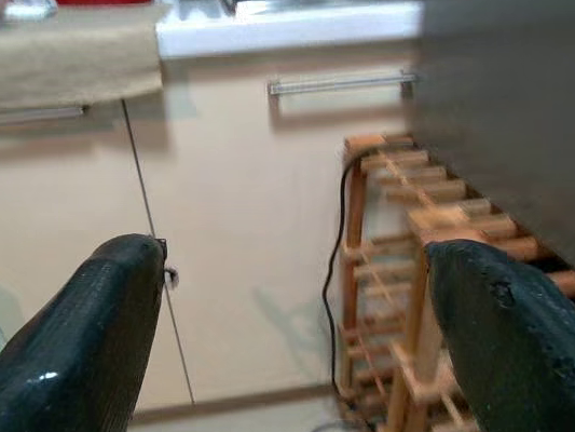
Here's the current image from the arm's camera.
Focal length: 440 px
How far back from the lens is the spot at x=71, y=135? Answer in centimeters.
54.9 cm
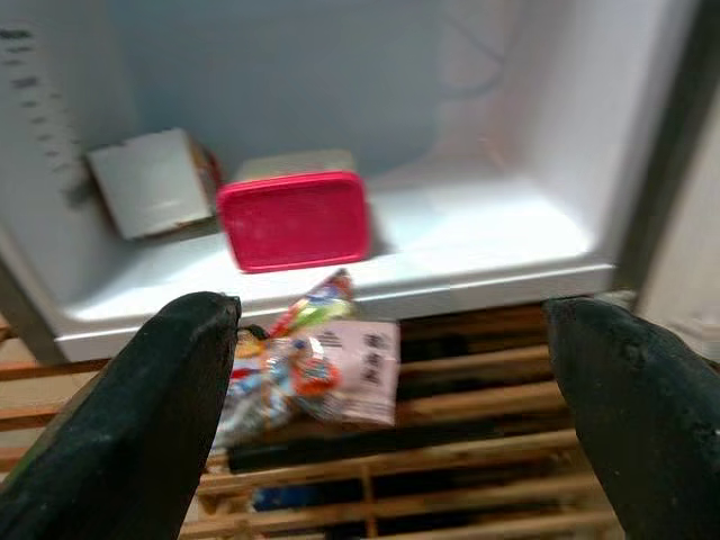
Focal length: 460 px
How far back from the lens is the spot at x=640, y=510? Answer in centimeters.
7.0 cm
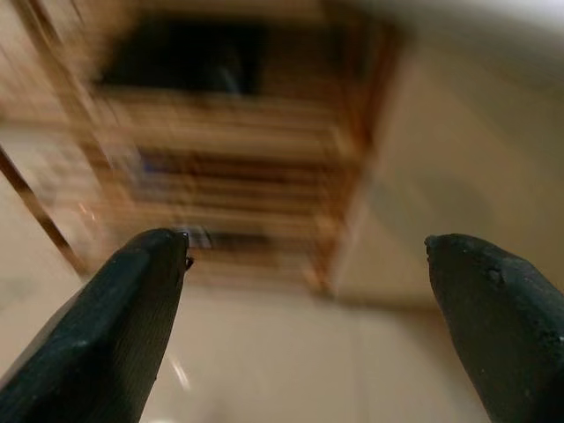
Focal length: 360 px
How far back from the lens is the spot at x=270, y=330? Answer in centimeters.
81.7 cm
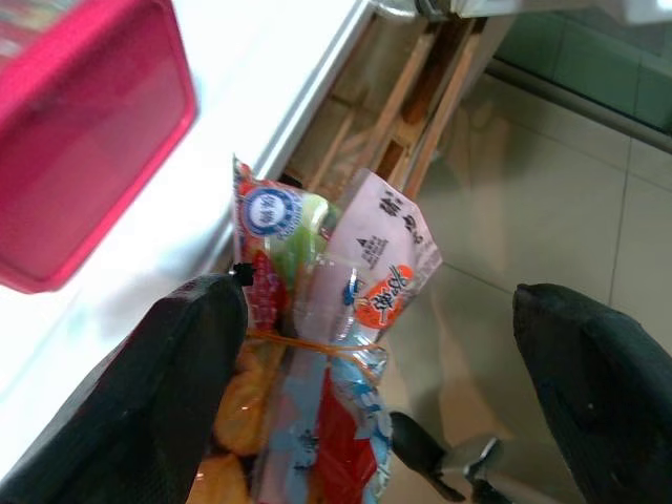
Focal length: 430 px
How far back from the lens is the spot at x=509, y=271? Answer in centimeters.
89.5 cm
